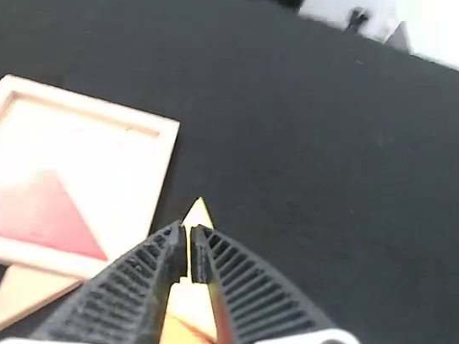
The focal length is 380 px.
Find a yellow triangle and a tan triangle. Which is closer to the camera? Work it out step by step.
Yellow triangle: pixel (199, 214), depth ≈ 22.0 cm
Tan triangle: pixel (24, 297), depth ≈ 18.1 cm
Compare the depths: 18.1 < 22.0
Closer: tan triangle
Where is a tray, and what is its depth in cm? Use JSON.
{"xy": [92, 107], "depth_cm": 25.3}
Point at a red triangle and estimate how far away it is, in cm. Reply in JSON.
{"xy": [24, 212], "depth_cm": 20.5}
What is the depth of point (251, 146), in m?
0.27
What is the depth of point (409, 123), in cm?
30.9
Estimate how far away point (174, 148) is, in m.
0.25
